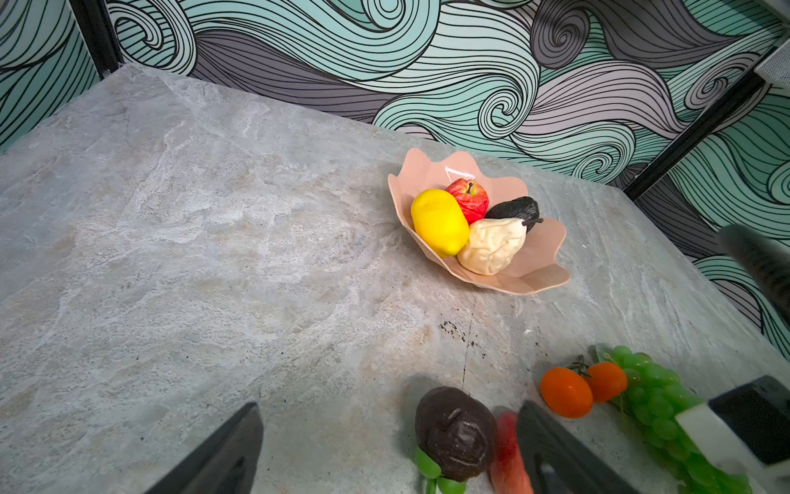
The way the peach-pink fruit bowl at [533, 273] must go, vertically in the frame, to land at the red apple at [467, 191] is up.
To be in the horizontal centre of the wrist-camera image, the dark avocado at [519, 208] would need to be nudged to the left.
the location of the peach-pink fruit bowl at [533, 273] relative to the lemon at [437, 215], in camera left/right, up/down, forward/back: 12.9 cm to the right, 6.3 cm down and 4.3 cm forward
